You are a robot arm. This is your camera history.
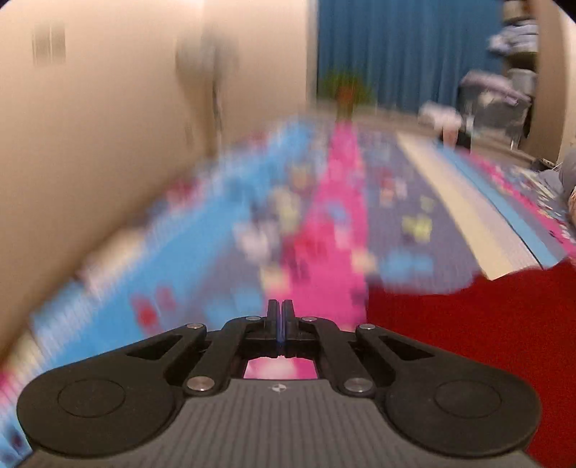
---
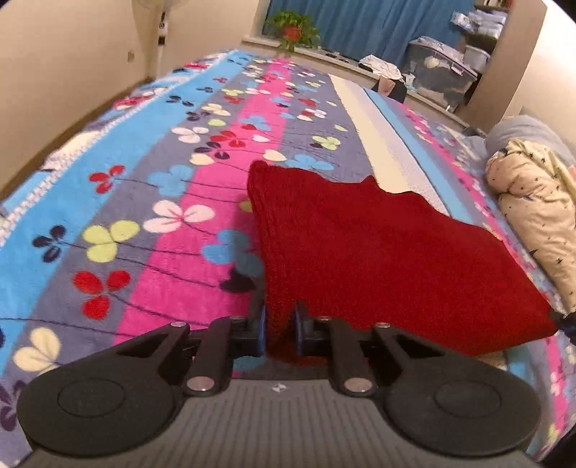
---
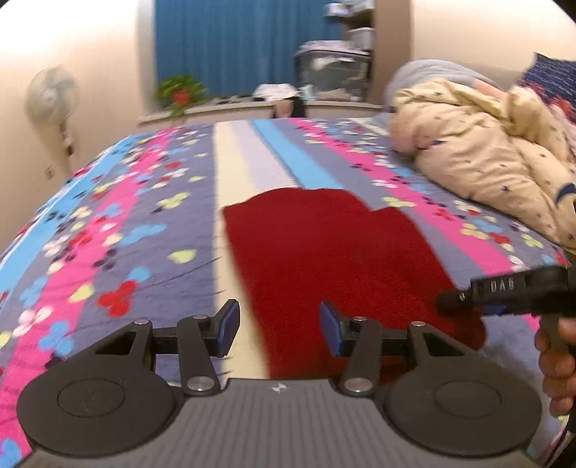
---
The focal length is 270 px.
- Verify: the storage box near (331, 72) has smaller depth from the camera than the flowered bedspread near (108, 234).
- No.
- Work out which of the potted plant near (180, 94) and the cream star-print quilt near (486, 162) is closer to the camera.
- The cream star-print quilt sits closer.
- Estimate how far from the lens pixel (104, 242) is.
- I'd say 435 mm.
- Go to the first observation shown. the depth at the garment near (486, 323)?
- Maybe 238 mm.
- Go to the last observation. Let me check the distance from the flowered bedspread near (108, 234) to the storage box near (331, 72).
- 2037 mm
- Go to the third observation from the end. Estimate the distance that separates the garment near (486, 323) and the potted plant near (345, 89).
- roughly 1934 mm
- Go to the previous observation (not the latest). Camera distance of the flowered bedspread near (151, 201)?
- I'd estimate 305 mm.
